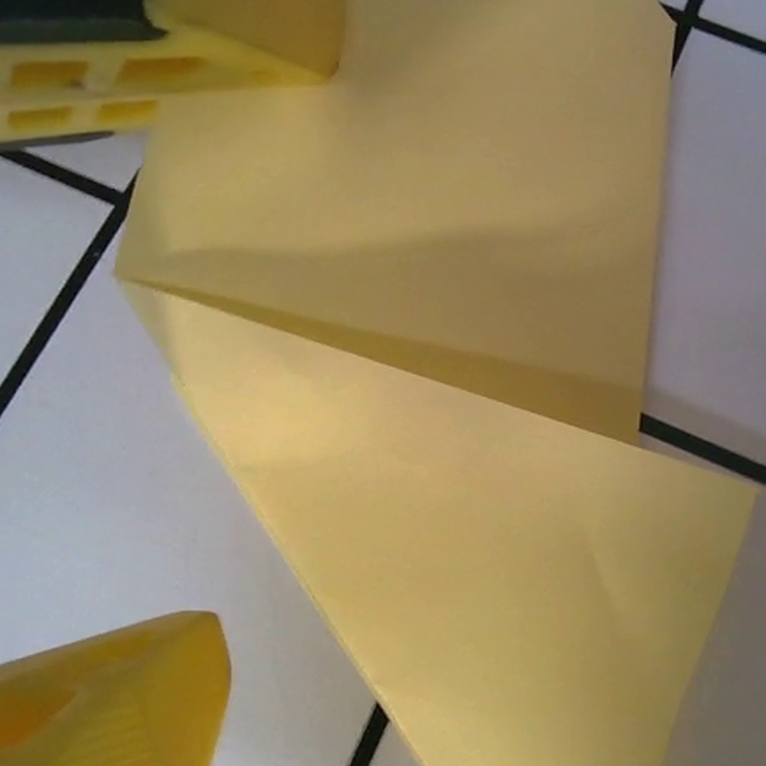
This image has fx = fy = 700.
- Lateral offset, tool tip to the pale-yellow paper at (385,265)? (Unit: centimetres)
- Around 2.3cm to the left.
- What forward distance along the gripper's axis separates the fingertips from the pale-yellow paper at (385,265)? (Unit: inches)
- 3.1in from the fingertips.
